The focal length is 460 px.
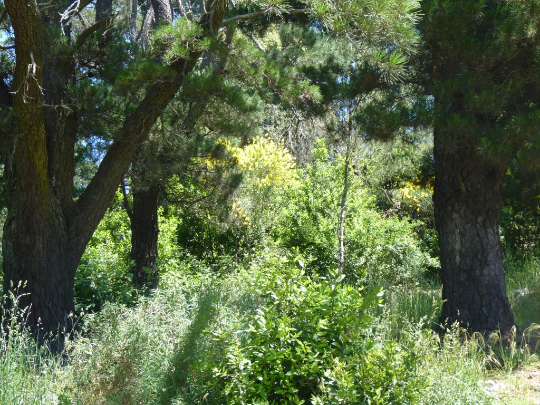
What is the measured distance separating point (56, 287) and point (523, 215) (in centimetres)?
1031

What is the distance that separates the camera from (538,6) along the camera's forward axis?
421 centimetres

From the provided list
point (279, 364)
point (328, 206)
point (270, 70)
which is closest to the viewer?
point (279, 364)

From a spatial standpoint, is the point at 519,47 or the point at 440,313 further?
the point at 440,313

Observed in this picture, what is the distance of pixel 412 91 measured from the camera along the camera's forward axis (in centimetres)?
564

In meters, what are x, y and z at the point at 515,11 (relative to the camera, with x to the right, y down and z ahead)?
(2.35, -1.83, 4.39)

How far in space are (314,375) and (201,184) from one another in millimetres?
5191

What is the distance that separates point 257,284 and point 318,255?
292 inches

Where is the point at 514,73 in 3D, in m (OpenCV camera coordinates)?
(2.61, -1.38, 4.87)

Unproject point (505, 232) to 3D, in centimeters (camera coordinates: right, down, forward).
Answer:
(585, 74, 1135)

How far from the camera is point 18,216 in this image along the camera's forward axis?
468 centimetres

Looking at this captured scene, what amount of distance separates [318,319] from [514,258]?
9340 millimetres

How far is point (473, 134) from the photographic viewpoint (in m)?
4.71

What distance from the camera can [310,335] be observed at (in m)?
2.87

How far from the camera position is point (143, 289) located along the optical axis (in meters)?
6.89

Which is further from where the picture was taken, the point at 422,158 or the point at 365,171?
the point at 365,171

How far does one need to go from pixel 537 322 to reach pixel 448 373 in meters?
3.59

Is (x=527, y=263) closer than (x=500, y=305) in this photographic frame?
No

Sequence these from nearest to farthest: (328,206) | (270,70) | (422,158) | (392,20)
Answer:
(392,20), (270,70), (422,158), (328,206)

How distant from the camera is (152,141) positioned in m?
6.29

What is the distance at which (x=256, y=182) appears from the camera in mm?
11625

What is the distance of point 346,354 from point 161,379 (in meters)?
1.33

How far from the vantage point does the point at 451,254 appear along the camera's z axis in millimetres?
5277
